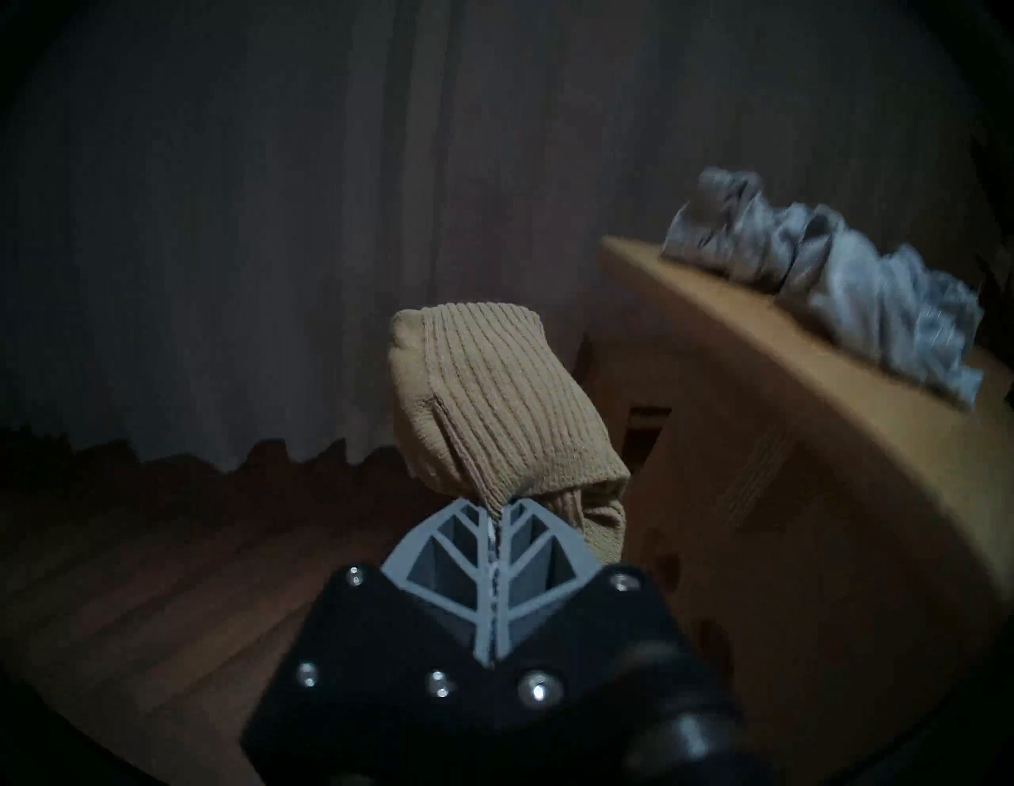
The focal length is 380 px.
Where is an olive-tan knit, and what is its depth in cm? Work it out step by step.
Pixel: (494, 424)
Edge pixels: (429, 485), (582, 391)
Size in the image = sqrt((582 - 429)^2 + (485 - 391)^2) = 180 px
Actual size: about 6.6 cm
Depth = focal length * actual size / size in the image = 380 * 6.6 / 180 = 13.9 cm
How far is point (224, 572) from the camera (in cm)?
71.9
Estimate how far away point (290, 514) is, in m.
0.873
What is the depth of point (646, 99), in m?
0.697
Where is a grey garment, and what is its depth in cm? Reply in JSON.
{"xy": [811, 252], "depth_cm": 18.3}
